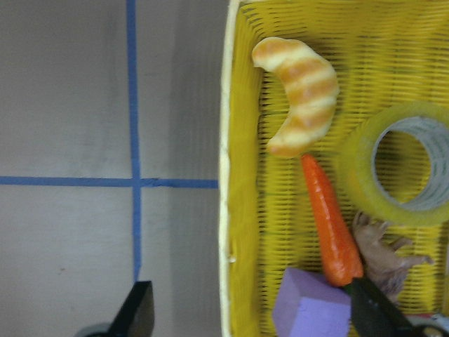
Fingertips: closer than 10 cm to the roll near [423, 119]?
Nope
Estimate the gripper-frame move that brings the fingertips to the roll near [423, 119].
16.5 cm to the right, 8.8 cm up and 14.4 cm forward
